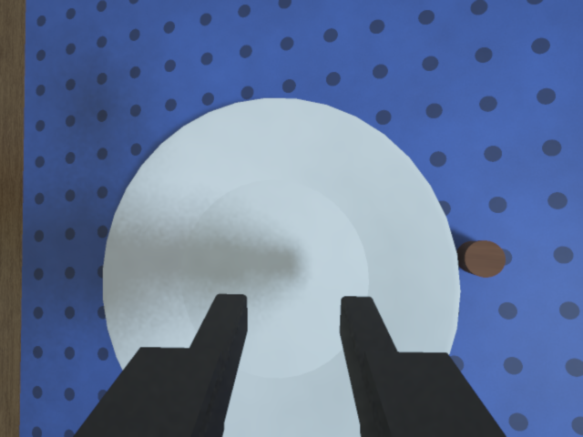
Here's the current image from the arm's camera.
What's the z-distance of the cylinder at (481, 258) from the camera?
Depth: 18.2 cm.
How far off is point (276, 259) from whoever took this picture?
23.1 cm.
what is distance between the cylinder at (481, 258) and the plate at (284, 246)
Roughly 11.0 cm in a straight line.
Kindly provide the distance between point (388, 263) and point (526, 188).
8.6 cm or so.
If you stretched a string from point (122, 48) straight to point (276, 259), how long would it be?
Just about 20.0 cm.
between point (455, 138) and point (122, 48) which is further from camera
Point (122, 48), by depth.
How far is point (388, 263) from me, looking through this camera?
Somewhere near 20.9 cm.
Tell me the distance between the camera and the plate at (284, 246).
The depth is 23.0 cm.
